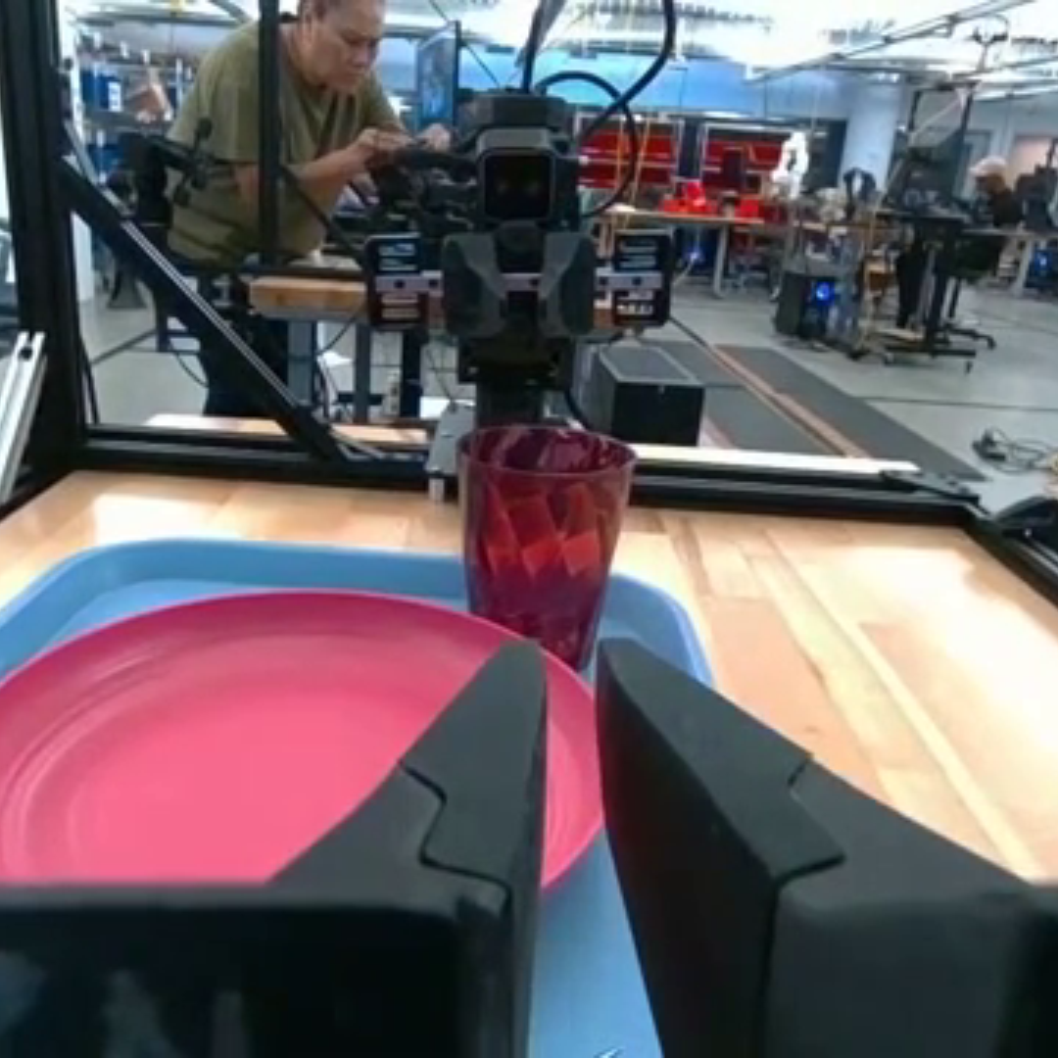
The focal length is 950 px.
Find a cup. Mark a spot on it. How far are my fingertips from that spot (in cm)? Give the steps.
Where the fingertips would meet: at (564, 684), depth ≈ 10.9 cm
Cup: at (556, 548), depth ≈ 44.5 cm
Ahead = object depth − fingertip depth = 44.5 − 10.9 = 33.6 cm
Right of the fingertips ≈ 2.9 cm
Down from the fingertips ≈ -0.7 cm
Distance = √(ahead² + right² + down²) = √(33.6² + 2.9² + (-0.7)²) = 33.7 cm
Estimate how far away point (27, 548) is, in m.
0.621
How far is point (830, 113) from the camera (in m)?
5.167
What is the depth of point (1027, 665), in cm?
53.8
